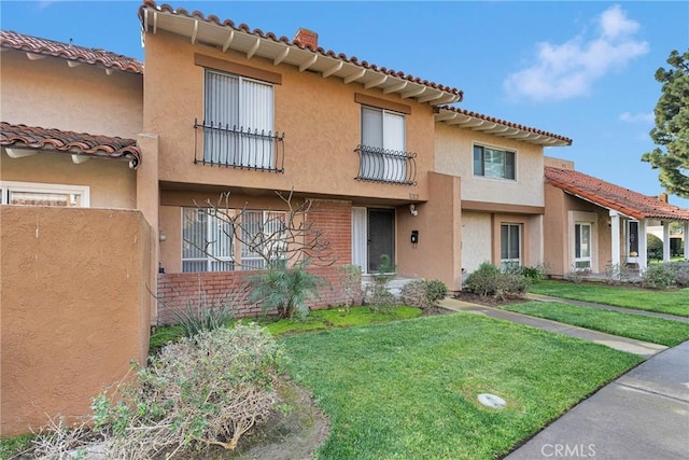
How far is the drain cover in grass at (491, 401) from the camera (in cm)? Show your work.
Edge pixels: (477, 396), (506, 405)
True span ≈ 40.3 cm
Span in the image = √((506 - 477)² + (405 - 396)²) = 30 px
Focal length ≈ 360 px
Depth = focal length · true span / span in the image = 360 · 40.3 / 30 = 483.6 cm
